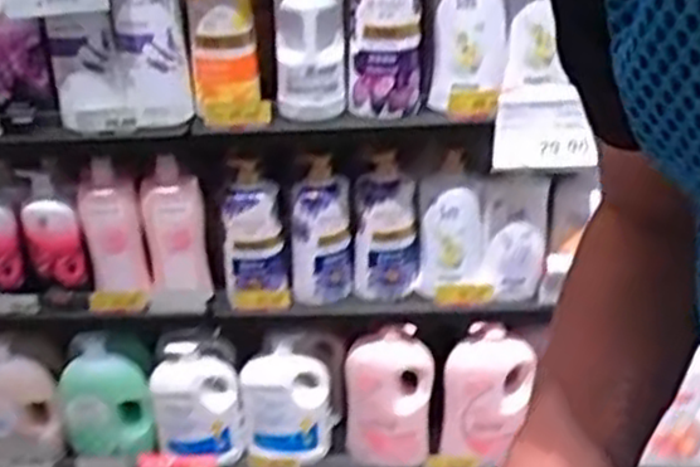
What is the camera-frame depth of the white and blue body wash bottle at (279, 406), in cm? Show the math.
Edges: (282, 347), (282, 460)
Real size across the line of sight ~ 20.7 cm
Size in the image = 460 - 347 = 113 px
Focal length ~ 890 px
Distance from the camera = focal length * real size / size in the image = 890 * 20.7 / 113 = 163.0 cm
